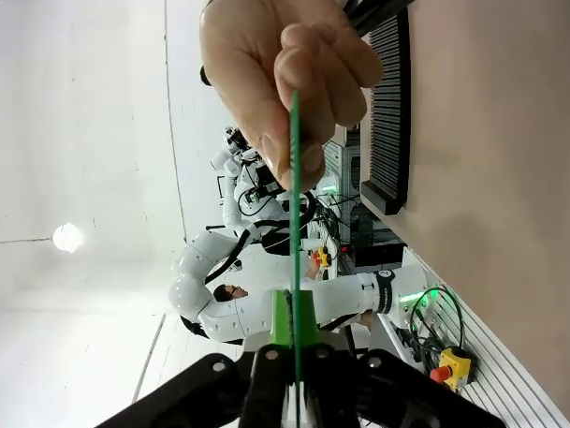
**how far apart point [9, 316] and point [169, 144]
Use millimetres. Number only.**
3503

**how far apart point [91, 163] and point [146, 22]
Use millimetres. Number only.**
2231

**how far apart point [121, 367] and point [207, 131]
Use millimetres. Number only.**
3324

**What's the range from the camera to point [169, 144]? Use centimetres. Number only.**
463

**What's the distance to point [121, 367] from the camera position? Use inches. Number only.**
119

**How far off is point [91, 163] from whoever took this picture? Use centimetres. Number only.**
446

